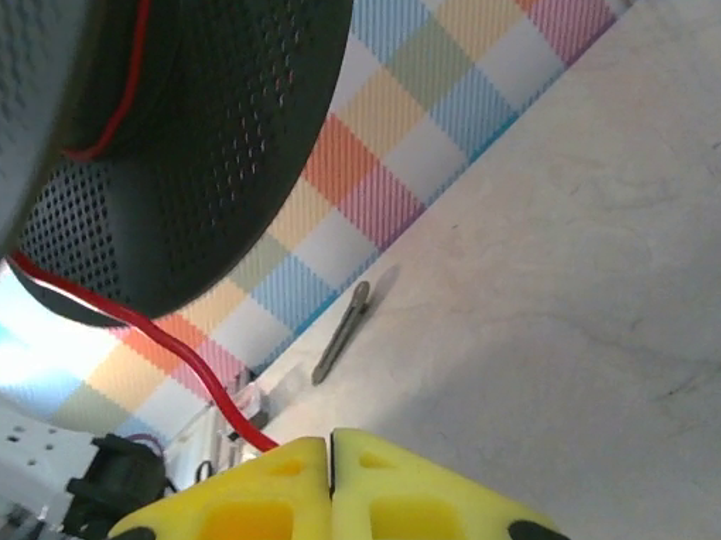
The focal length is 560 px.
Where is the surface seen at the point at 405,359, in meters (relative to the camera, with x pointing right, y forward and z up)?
(0.040, 0.519, -0.083)

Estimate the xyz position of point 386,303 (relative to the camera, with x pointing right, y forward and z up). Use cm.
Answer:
(2.8, 62.3, -3.7)

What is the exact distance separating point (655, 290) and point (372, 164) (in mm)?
451

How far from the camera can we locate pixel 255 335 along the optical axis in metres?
0.81

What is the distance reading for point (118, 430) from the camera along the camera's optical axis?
825 millimetres

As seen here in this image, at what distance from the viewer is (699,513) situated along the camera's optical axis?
25.9 cm

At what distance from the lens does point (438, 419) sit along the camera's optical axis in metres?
0.43

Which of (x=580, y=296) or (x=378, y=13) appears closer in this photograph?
(x=580, y=296)

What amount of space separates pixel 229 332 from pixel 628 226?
55.5 centimetres

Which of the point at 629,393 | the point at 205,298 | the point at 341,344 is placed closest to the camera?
the point at 629,393

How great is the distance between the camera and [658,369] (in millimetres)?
322

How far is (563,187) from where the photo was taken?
51.9cm

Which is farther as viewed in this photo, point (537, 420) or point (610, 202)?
point (610, 202)

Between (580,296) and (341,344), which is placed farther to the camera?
(341,344)

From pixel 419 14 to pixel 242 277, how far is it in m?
0.42

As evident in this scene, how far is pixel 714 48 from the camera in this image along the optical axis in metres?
0.49

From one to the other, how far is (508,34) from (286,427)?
1.842 feet

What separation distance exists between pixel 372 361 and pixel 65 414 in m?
0.53

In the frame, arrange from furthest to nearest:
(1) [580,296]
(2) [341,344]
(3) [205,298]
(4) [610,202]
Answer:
1. (3) [205,298]
2. (2) [341,344]
3. (4) [610,202]
4. (1) [580,296]

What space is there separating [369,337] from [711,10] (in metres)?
0.46

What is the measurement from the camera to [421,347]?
0.51 meters

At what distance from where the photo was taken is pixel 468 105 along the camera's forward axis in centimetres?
74.6

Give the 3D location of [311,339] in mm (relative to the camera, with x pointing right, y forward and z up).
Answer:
(-63, 706, -89)
